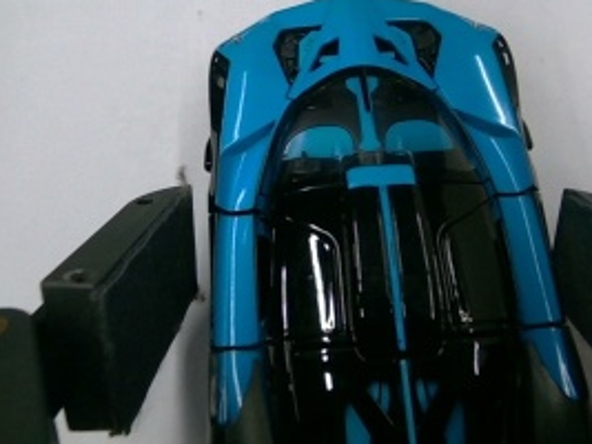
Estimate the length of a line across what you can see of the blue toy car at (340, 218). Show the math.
Real size ≈ 5.4 cm
Endpoints: (212, 221), (543, 215)
Size in pixels = sqrt((543 - 212)^2 + (221 - 215)^2) = 331 px
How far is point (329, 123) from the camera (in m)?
0.083
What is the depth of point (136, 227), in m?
0.072
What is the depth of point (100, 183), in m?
0.122
